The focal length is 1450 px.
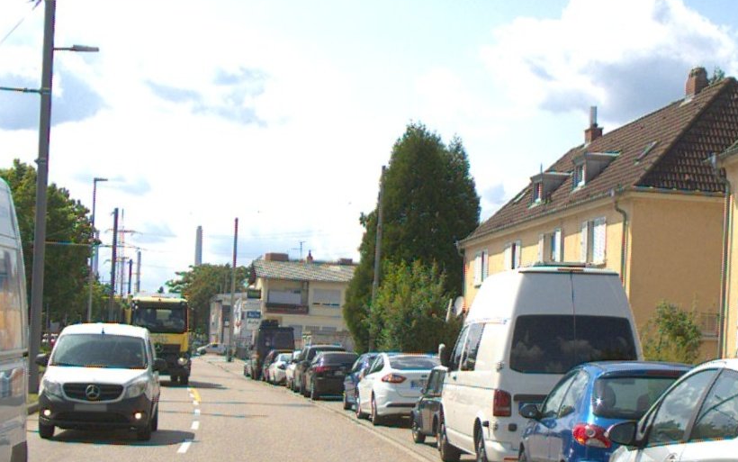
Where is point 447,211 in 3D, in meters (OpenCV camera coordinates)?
(4.31, -1.01, 80.03)

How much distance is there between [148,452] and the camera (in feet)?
65.8

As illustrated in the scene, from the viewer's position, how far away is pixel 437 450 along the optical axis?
71.1 feet

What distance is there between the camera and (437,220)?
79.6 metres

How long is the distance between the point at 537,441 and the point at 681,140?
3331 centimetres

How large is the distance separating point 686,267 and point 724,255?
7.59 metres

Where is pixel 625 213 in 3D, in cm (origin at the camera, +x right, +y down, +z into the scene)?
(783, -48, 4459)

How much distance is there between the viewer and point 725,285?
36.6 metres

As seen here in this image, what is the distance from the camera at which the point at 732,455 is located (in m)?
7.31

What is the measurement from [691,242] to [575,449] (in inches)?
1326

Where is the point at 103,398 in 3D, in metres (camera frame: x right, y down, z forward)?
(-4.17, 2.50, 22.70)

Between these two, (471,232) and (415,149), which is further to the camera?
(415,149)

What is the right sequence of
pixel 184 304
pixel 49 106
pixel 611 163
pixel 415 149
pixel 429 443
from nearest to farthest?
pixel 429 443
pixel 49 106
pixel 611 163
pixel 184 304
pixel 415 149

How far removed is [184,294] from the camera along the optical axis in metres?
59.2

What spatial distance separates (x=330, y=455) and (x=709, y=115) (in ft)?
96.6

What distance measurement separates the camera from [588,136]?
205ft

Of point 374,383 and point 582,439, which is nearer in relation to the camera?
point 582,439

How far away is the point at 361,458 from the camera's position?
19.9 metres

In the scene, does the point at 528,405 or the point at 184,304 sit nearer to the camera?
the point at 528,405

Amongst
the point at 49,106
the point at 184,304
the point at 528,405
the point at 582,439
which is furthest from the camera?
the point at 184,304

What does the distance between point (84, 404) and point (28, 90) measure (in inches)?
661

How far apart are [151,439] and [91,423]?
99 cm

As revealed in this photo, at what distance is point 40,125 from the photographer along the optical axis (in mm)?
37578
